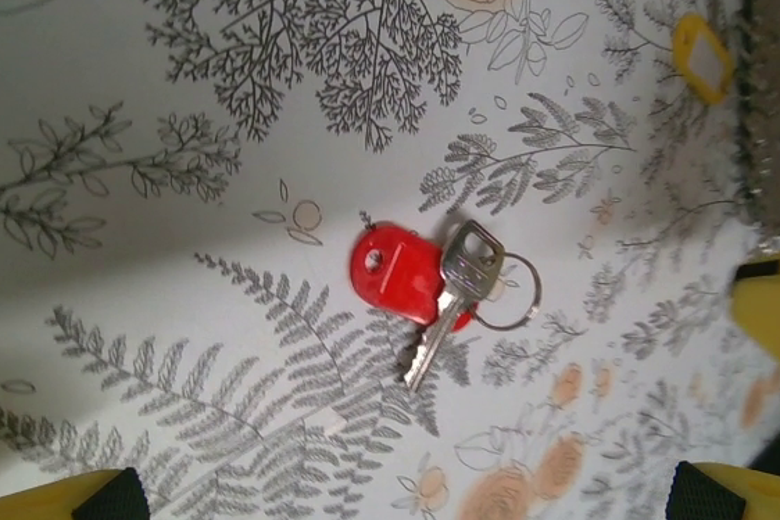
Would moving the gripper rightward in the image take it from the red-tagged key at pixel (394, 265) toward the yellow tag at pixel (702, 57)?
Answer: yes
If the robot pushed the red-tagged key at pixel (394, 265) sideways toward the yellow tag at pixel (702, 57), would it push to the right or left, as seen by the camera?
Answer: right
